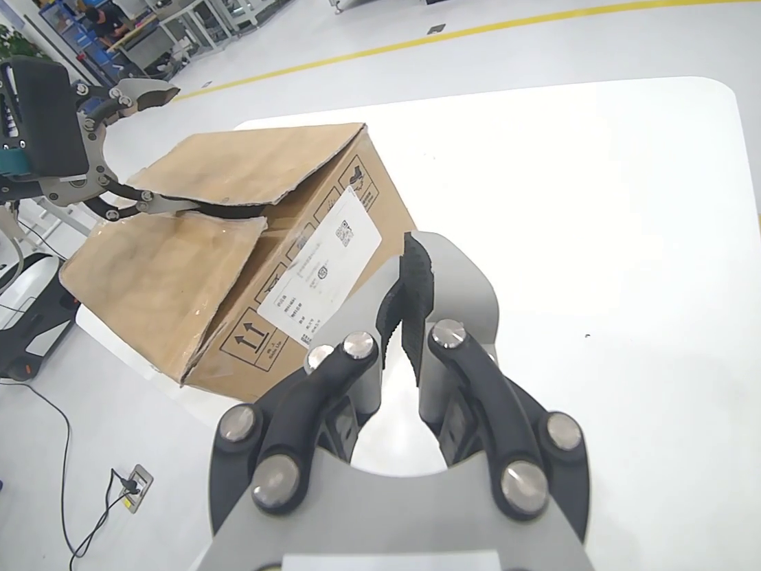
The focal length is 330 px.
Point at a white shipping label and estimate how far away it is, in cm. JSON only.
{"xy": [316, 272], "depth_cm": 27.5}
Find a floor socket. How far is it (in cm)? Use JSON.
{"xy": [139, 479], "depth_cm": 105.8}
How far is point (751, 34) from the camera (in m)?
1.24
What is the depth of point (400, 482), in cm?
6.0
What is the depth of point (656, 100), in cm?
39.7
